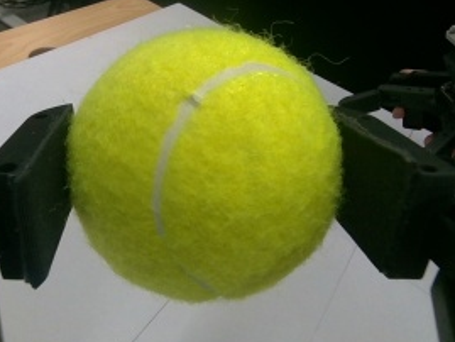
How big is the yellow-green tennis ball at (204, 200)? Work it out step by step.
Real size ≈ 6.6 cm
Endpoints: (204, 27), (204, 300)
Size in the image = 300 − 27 = 273 px
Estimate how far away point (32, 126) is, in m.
0.093
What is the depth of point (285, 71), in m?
0.085
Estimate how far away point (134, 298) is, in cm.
25.2
